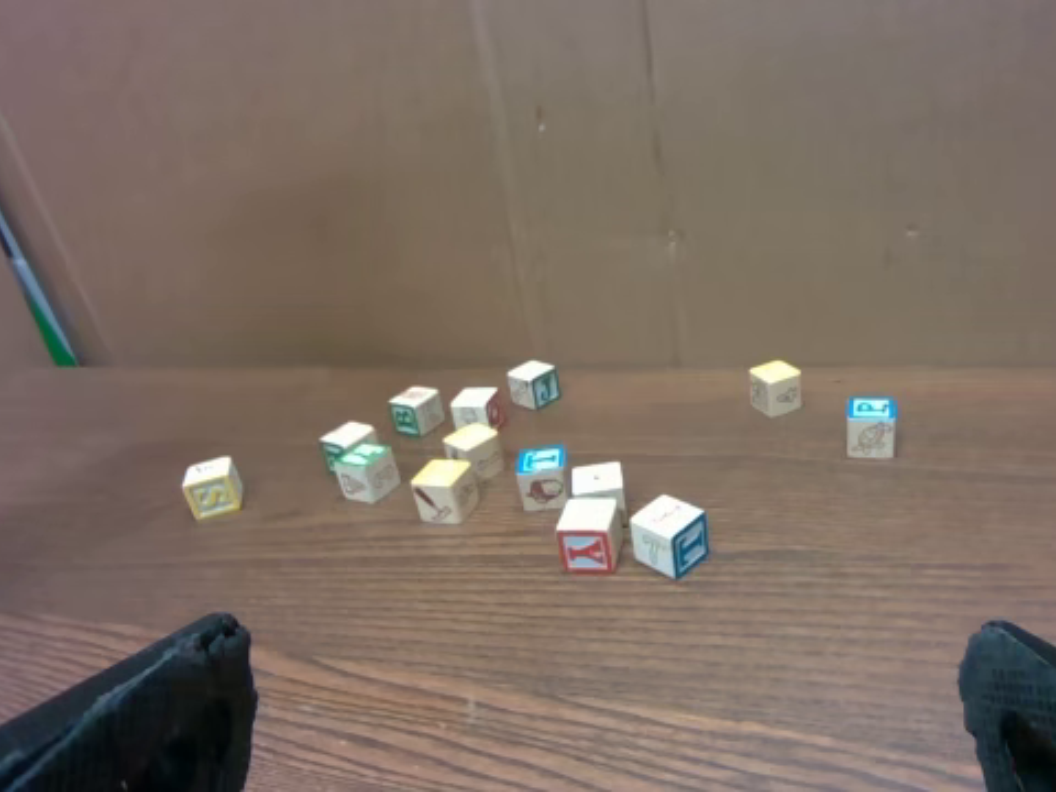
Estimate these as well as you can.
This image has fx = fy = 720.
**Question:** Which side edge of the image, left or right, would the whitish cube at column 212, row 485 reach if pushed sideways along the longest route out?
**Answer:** right

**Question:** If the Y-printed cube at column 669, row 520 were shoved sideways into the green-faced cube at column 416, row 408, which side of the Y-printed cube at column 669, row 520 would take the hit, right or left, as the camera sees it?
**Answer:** left

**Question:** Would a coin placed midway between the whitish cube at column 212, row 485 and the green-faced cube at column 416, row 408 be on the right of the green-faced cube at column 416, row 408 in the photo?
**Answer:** no

